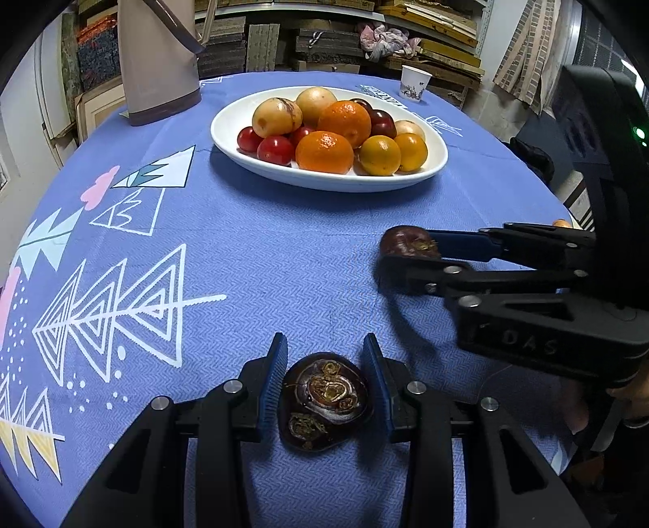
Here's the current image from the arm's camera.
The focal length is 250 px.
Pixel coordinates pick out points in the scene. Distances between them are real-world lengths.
the point at <440, 235> to the point at <350, 250> dist - 6cm
distant one of the point at <439, 314>, the point at <291, 126> - the point at <291, 126>
depth reading for the point at <350, 250> - 17cm
the point at <506, 109> distance from viewpoint - 102cm
the point at <439, 314> → the point at <363, 283> length - 5cm
